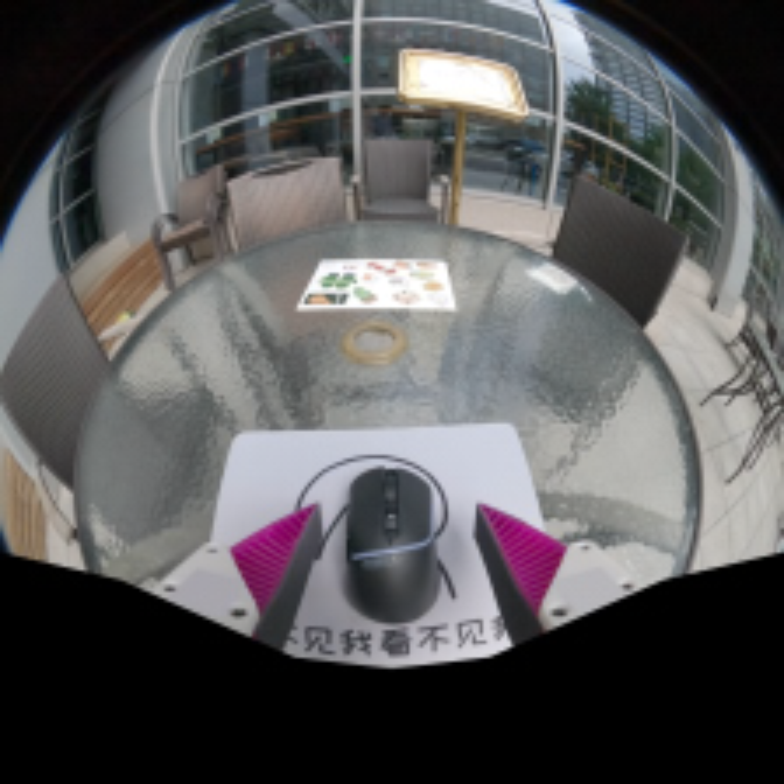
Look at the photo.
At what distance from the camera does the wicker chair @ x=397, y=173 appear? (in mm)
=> 1924 mm
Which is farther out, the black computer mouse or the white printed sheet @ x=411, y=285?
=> the white printed sheet
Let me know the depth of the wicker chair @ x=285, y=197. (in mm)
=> 1029 mm
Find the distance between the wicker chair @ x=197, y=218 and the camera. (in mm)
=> 2038 mm
